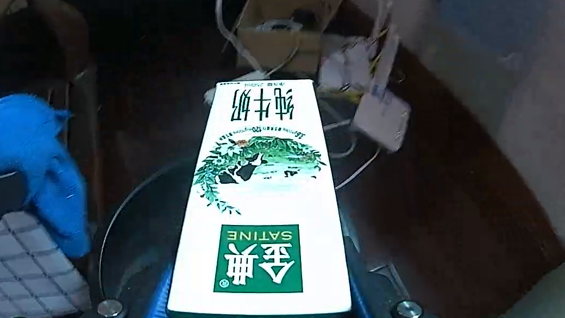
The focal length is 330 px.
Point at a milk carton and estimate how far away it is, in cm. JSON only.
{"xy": [265, 207], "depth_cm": 11.1}
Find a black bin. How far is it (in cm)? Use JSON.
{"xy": [145, 218], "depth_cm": 34.7}
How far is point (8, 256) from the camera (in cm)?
27.7
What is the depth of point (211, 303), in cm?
8.6
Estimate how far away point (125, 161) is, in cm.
64.3
